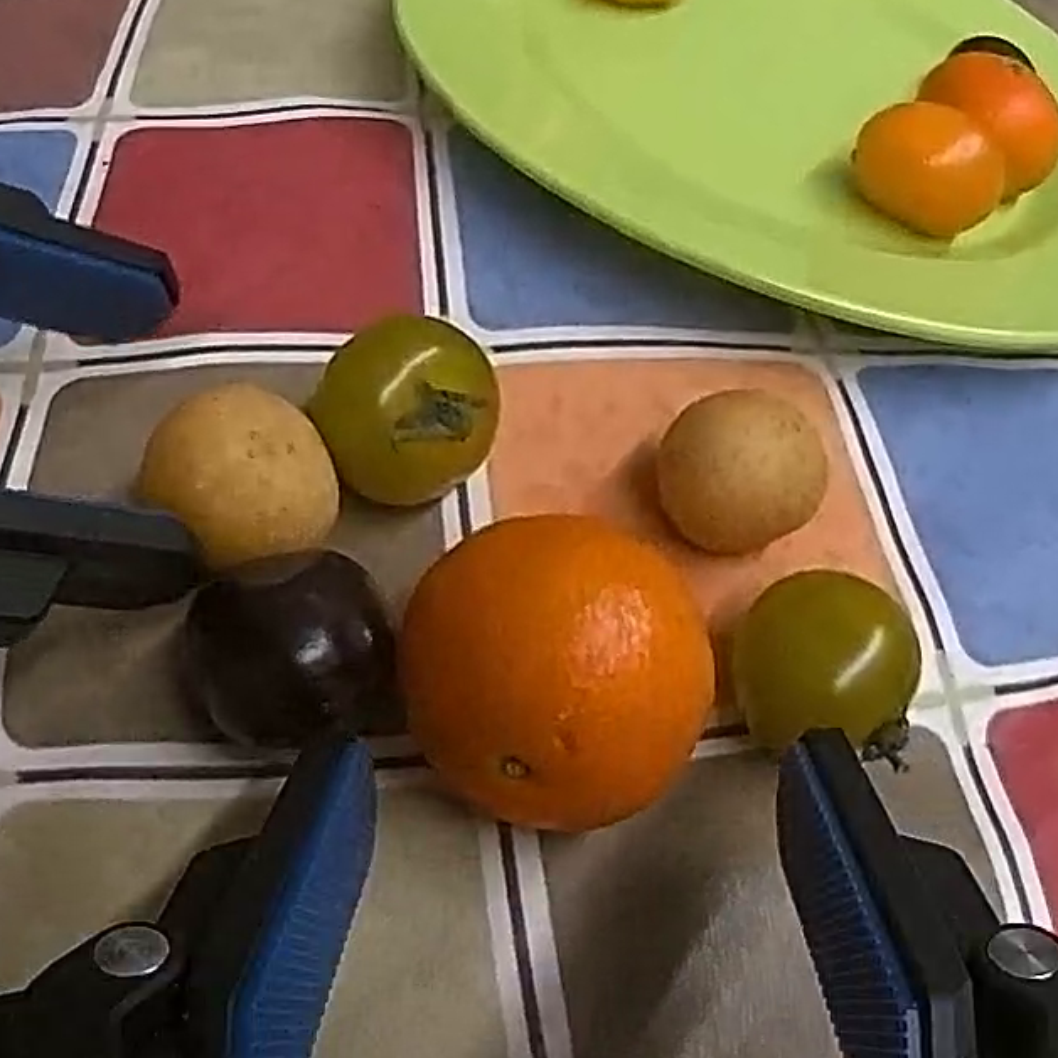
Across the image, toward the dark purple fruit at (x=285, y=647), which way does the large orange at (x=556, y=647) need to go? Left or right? left
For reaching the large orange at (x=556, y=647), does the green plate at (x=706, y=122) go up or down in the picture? down
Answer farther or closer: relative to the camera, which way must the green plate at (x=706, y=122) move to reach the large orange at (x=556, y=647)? closer
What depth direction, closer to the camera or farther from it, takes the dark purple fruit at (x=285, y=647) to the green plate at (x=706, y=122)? farther
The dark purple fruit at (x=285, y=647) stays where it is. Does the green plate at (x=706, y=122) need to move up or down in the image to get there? down
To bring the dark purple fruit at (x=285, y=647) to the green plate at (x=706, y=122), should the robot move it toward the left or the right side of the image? right
